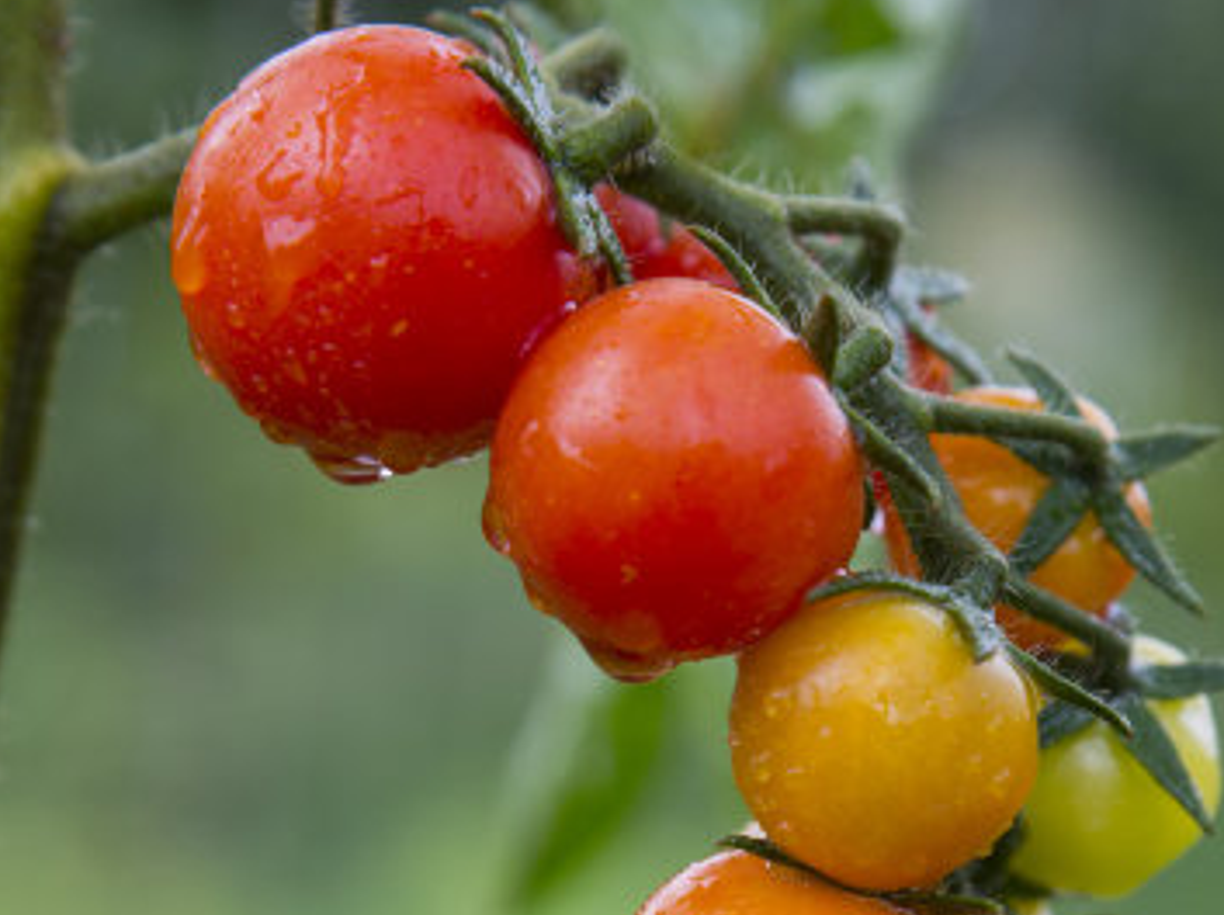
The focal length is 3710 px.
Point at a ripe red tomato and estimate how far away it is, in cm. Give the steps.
Pixel: (369, 251)
Edges: (348, 29), (393, 469)
Size in the image = √((393 - 348)² + (469 - 29)²) = 442 px
True size ≈ 3.0 cm
Distance = focal length · true size / size in the image = 3710 · 3.0 / 442 = 25.2 cm
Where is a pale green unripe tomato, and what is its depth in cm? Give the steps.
Pixel: (1118, 798)
Edges: (1048, 885), (1204, 694)
Size in the image = √((1204 - 1048)² + (885 - 694)²) = 247 px
True size ≈ 1.8 cm
Distance = focal length · true size / size in the image = 3710 · 1.8 / 247 = 27.0 cm
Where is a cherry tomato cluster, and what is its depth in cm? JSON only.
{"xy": [726, 545], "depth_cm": 24.6}
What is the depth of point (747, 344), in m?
0.246
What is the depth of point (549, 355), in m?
0.250
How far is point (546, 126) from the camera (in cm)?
25.2
